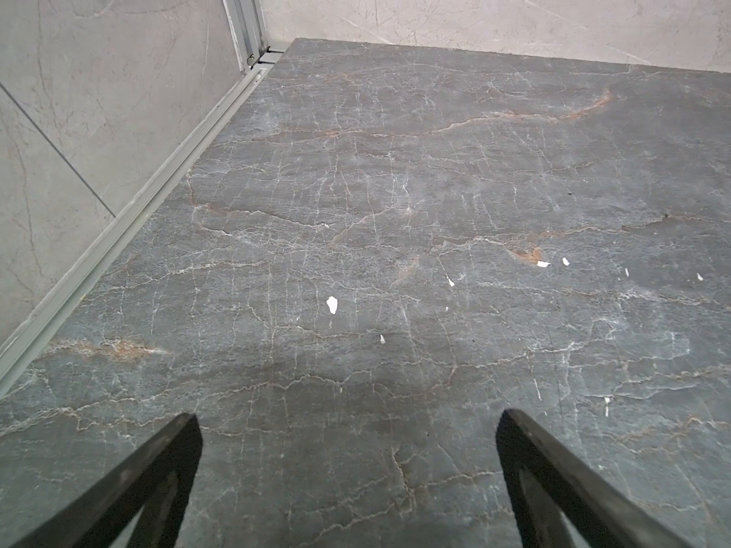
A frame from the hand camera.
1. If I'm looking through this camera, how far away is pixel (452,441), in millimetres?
roughly 142mm
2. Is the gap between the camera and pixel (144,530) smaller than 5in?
yes
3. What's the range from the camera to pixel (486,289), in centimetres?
roughly 18cm
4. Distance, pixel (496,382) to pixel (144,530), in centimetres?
roughly 14cm
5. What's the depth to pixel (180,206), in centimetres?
roughly 22cm
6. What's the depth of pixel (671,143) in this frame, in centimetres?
roughly 25cm
